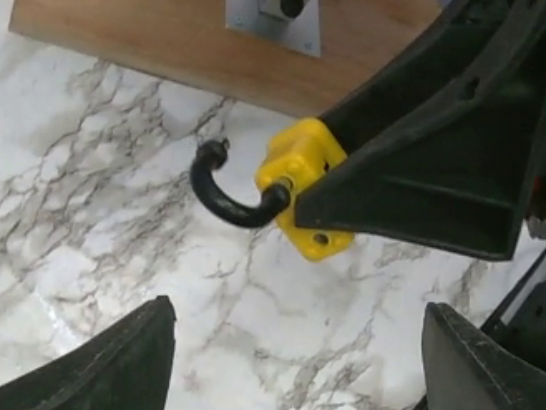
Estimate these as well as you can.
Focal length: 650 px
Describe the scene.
A black gripper reaches in from the right and holds a yellow padlock with a black shackle over a white surface with grey marble veining. Behind it, at the top, is a wooden board with a metal plate fixed to it. Dark finger-like shapes also show at the bottom corners of the view.
So which is further, the yellow padlock near (317, 141) or point (121, 263)?
point (121, 263)
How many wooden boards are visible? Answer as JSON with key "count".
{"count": 1}
For the log: distance between point (121, 263) and point (201, 374) in cm? Just the number.
10.0
Distance between point (236, 190) and the yellow padlock near (317, 141) please
Give it in cm. Just the number.
30.6
Please report the distance between the lens and point (236, 190). Give it in cm. Just the number.
55.7
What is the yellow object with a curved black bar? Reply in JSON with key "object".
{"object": "padlock"}
